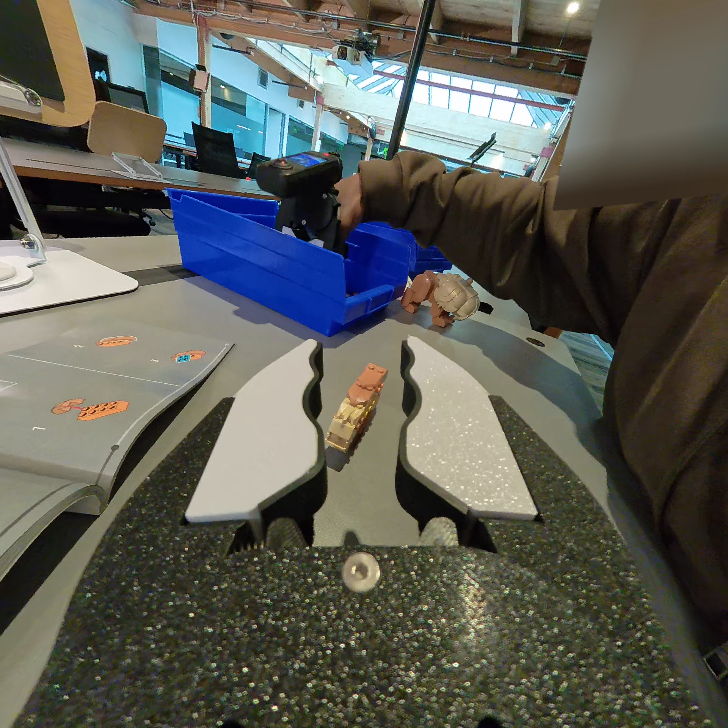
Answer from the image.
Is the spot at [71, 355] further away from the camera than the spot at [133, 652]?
Yes
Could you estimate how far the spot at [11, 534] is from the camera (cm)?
The spot at [11, 534] sits about 11.1 cm away.
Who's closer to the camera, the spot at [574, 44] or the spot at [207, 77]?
The spot at [574, 44], by the look of it.
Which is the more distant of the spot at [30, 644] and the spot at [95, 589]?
That's the spot at [30, 644].
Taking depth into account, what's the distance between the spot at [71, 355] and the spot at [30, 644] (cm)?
The distance is about 19.2 cm.
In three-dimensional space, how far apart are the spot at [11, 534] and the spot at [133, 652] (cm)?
About 12.1 cm.
